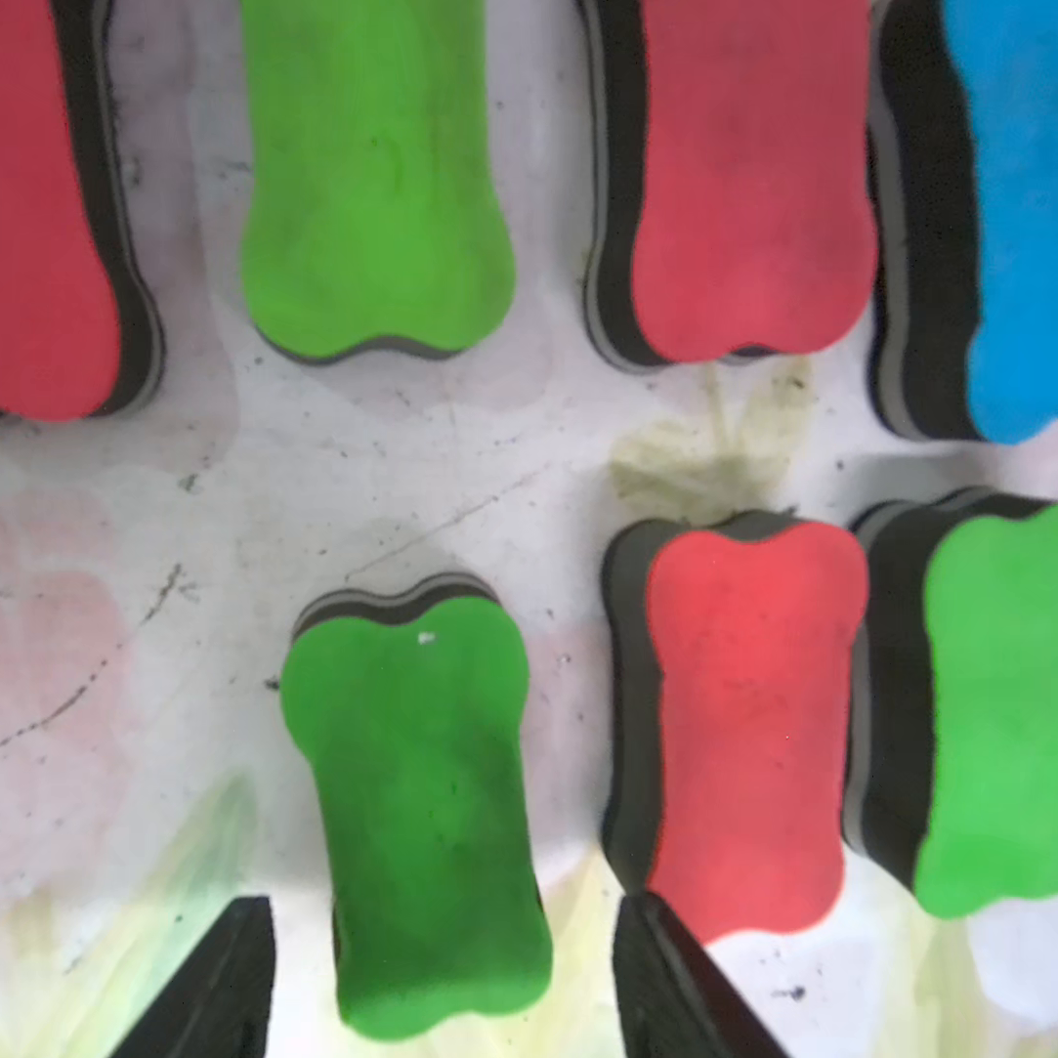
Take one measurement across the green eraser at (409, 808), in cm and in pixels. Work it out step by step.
Actual span ~ 3.3 cm
Edge pixels: (323, 824), (524, 787)
Apparent span = sqrt((524 - 323)**2 + (824 - 787)**2) = 204 px
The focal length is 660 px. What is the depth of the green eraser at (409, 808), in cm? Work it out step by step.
Depth = focal length * actual span / apparent span = 660 * 3.3 / 204 = 10.7 cm
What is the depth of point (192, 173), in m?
0.100
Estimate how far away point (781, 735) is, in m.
0.114
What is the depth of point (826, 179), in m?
0.095
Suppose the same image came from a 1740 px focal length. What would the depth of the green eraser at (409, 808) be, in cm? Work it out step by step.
Depth = focal length * actual span / apparent span = 1740 * 3.3 / 204 = 28.1 cm
